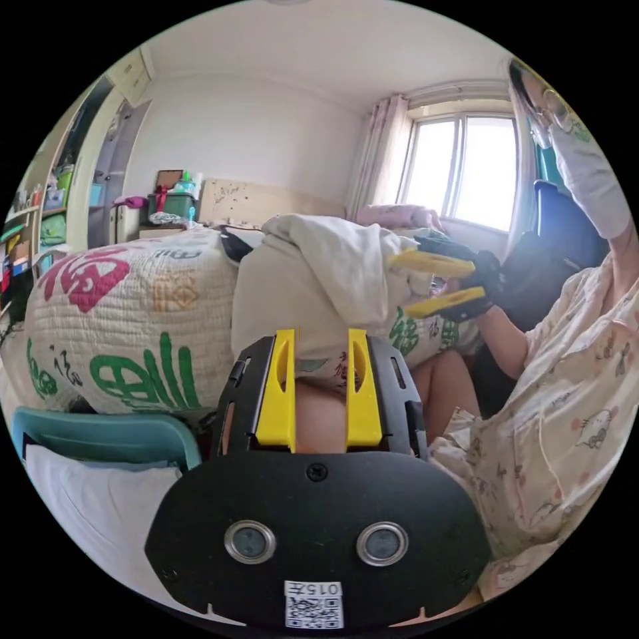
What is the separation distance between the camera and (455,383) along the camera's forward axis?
0.672 metres

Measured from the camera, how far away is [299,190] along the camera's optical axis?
2.995 metres

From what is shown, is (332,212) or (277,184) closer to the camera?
(277,184)

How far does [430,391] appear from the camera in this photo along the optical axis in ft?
2.359

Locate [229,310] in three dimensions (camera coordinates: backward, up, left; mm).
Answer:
(-337, 31, 184)

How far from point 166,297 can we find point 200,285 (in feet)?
0.235

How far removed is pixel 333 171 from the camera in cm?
299.8

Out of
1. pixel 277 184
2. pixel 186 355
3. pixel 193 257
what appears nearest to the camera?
pixel 186 355

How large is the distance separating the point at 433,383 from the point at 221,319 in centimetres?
83.7

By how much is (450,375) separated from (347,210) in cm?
372.4

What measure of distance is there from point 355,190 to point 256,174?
6.105ft

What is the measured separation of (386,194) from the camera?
269.4 centimetres

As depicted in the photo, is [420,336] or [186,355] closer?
[186,355]

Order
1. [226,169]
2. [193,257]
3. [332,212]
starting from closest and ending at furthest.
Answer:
[193,257] < [226,169] < [332,212]

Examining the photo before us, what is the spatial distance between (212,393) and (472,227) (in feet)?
9.011

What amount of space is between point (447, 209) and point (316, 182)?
95.99 inches

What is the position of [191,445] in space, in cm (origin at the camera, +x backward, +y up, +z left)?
(-30.2, -26.6, 29.5)

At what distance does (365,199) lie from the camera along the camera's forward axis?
291.8cm

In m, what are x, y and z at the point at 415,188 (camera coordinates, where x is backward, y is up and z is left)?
(-2.520, 2.427, -1.609)

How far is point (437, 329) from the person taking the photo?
678mm

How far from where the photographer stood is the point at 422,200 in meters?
2.465

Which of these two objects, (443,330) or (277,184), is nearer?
(443,330)

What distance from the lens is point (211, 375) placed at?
312 mm
